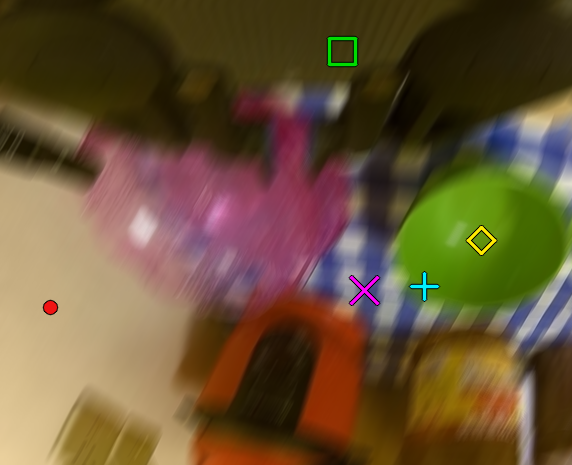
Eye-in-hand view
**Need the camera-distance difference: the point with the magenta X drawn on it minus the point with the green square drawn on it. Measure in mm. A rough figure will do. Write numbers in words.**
three hundred thirty-one millimetres

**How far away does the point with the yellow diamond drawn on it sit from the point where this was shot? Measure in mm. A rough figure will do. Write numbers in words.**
two hundred sixty-two millimetres

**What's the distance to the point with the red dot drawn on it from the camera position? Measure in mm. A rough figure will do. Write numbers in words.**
two hundred forty-four millimetres

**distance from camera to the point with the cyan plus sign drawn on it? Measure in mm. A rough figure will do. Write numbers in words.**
two hundred fifty-four millimetres

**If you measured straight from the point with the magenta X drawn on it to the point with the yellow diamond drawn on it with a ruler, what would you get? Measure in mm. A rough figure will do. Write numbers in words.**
one hundred sixty-five millimetres

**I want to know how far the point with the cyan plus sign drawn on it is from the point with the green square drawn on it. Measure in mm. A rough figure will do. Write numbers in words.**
two hundred forty-four millimetres

